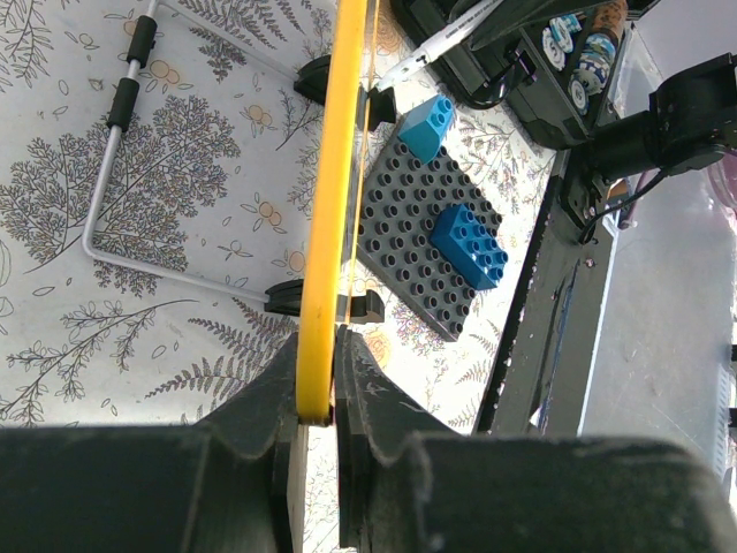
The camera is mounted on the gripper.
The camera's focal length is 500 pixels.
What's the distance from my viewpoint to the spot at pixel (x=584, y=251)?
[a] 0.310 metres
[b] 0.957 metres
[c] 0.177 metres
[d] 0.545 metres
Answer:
d
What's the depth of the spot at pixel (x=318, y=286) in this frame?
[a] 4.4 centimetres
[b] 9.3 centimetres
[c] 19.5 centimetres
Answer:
b
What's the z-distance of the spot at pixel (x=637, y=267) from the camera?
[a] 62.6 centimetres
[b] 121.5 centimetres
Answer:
a
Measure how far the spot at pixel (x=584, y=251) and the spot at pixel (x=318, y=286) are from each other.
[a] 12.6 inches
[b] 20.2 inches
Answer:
b
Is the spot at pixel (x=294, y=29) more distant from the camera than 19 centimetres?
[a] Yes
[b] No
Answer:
a
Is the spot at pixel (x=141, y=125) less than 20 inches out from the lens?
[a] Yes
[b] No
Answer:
a
